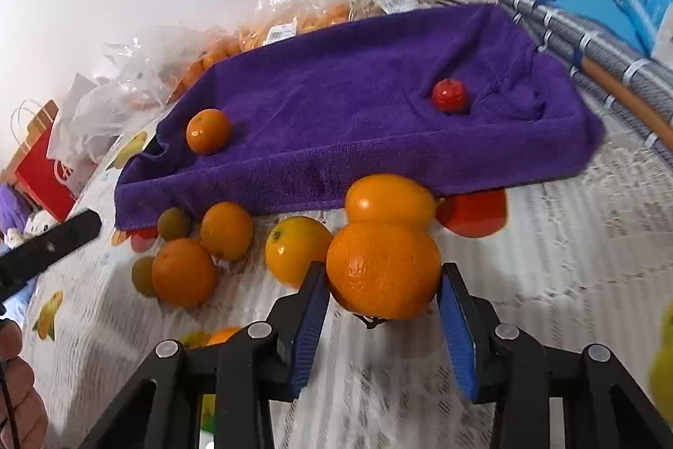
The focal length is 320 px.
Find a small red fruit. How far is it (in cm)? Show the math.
Location: (449, 96)
Edges: (431, 96), (468, 96)
Size in pixels = 468 - 431 = 37 px
Actual size ~ 2.3 cm
Depth = focal length * actual size / size in pixels = 320 * 2.3 / 37 = 19.9 cm
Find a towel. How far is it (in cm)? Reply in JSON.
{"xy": [324, 110], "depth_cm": 24.3}
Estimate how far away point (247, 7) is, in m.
0.417
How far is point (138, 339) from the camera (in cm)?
13.9
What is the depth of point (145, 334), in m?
0.142
